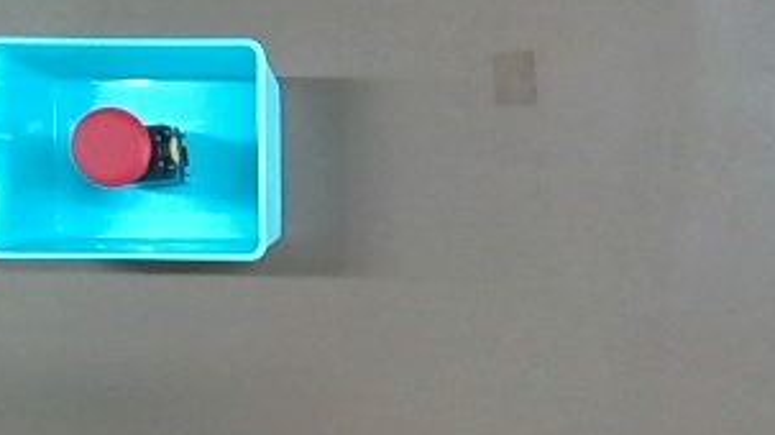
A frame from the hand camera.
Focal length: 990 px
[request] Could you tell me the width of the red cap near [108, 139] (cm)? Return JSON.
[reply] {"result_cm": 3.8}
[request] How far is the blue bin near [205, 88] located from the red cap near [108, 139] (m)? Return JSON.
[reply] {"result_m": 0.089}
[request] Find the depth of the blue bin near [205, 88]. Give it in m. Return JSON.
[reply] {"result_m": 0.553}
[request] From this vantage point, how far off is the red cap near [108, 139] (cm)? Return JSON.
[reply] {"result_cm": 48.1}
